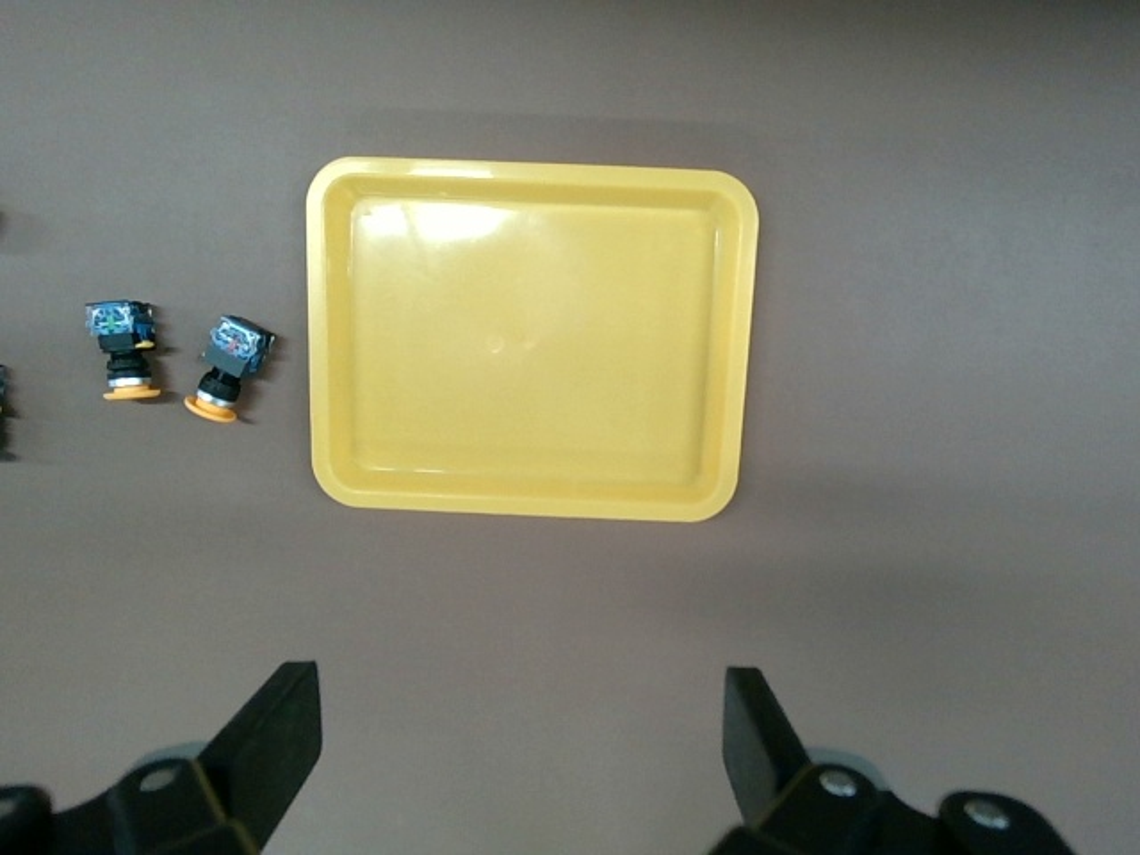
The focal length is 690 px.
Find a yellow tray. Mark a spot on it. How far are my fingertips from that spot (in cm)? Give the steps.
Where the fingertips would meet: pixel (529, 681), depth ≈ 16.4 cm
Yellow tray: pixel (528, 328), depth ≈ 54.7 cm
Forward = object depth − fingertip depth = 54.7 − 16.4 = 38.3 cm
Right of the fingertips ≈ -2.6 cm
Down from the fingertips ≈ -14.0 cm
Straight-line distance = √(forward² + right² + down²) = √(38.3² + (-2.6)² + (-14.0)²) = 40.9 cm
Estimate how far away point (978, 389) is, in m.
0.549
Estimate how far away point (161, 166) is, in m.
0.533
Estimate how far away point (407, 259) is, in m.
0.540
